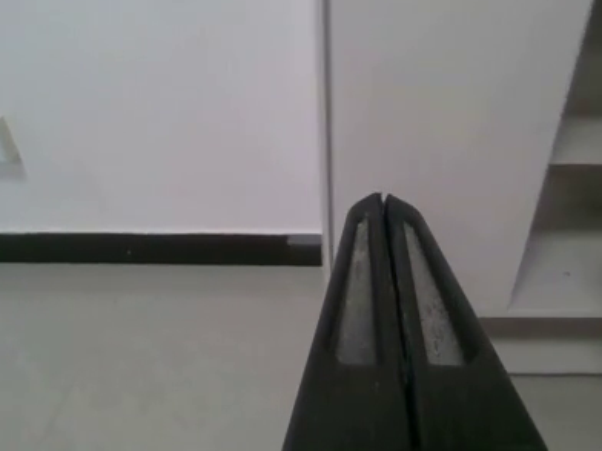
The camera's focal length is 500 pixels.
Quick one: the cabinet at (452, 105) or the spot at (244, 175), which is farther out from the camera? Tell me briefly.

The spot at (244, 175) is further away.

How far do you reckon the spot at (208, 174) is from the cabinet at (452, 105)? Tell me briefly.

My estimate is 53.7 centimetres.

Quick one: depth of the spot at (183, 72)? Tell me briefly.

Looks like 86.6 centimetres.

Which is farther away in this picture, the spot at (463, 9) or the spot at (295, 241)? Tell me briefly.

The spot at (295, 241) sits farther back.

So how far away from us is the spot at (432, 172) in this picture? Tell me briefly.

I'd say 60.9 centimetres.

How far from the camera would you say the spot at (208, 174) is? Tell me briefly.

Roughly 96.6 centimetres from the viewpoint.

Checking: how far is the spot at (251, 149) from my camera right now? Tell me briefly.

The depth is 93.2 centimetres.

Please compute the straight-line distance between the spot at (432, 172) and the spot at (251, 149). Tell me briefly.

I get 41.7 centimetres.

